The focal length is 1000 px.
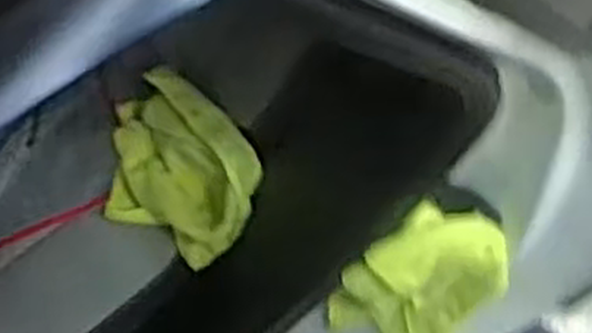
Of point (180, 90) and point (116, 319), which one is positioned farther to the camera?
point (116, 319)

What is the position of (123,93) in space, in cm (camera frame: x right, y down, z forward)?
(-21.6, -9.2, 125.5)

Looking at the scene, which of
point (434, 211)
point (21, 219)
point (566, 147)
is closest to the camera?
point (566, 147)

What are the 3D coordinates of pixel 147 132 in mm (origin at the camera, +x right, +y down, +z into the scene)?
(-177, -40, 1189)

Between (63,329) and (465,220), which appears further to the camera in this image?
(63,329)

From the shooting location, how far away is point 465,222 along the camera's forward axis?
2.948 feet

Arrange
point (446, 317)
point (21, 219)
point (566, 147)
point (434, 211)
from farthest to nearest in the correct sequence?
1. point (21, 219)
2. point (446, 317)
3. point (434, 211)
4. point (566, 147)

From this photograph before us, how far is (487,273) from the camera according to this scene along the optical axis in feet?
3.076

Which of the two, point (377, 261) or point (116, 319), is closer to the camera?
point (377, 261)

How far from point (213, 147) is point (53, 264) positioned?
0.953 ft

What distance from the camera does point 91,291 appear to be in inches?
47.22

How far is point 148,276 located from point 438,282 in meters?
0.395

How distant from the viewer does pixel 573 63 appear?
677 millimetres

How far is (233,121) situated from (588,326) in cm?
108.3

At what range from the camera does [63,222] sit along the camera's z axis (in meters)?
1.206

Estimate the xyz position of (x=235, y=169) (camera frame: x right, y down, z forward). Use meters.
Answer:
(-0.065, 0.003, 1.062)

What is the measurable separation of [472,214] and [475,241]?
0.025 meters

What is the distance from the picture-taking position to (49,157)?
1.201 metres

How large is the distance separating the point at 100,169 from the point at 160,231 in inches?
4.33

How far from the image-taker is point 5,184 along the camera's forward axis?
47.00 inches

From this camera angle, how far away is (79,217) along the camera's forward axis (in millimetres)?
1209

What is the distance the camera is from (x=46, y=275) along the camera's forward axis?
3.956 feet

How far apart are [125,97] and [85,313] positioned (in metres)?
0.273
